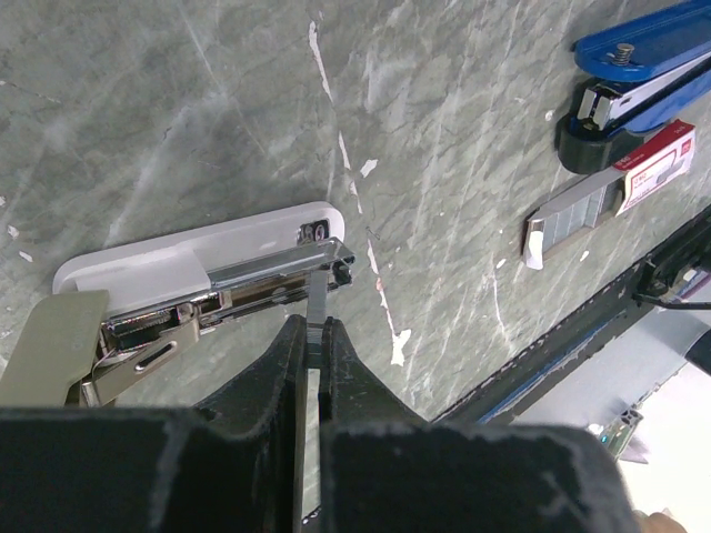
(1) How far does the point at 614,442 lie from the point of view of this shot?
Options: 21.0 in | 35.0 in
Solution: 35.0 in
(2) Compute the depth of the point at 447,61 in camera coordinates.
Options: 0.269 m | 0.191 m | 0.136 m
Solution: 0.191 m
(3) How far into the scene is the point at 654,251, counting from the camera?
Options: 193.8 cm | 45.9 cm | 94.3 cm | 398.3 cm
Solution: 45.9 cm
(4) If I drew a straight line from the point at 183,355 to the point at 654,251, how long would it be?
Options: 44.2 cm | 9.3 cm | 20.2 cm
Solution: 44.2 cm
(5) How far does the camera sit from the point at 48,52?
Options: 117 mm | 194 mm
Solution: 117 mm
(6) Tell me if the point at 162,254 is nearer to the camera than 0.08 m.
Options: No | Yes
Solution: No
